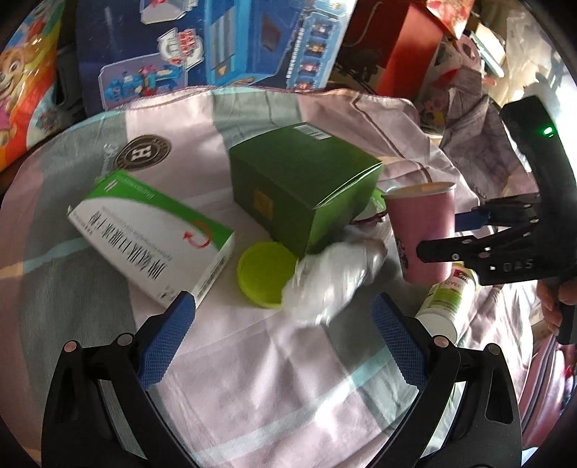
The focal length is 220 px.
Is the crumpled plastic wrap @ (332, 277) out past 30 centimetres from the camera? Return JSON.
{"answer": false}
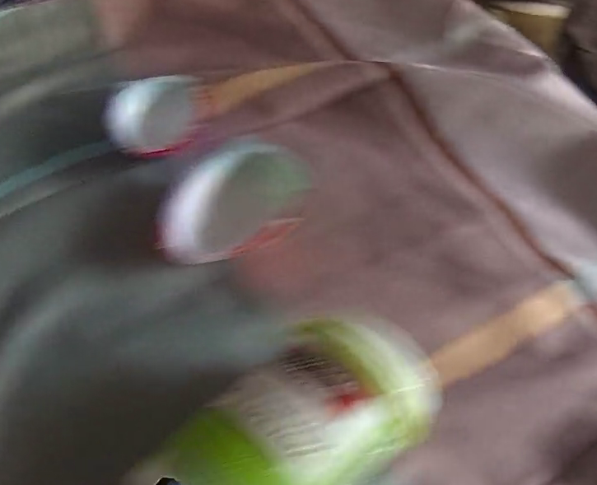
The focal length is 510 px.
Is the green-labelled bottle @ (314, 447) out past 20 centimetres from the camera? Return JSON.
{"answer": false}
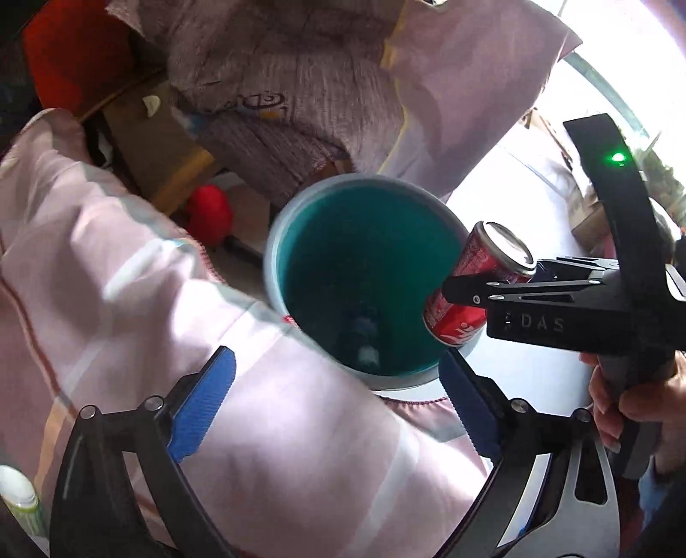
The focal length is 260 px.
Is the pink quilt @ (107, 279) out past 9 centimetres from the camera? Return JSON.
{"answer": true}
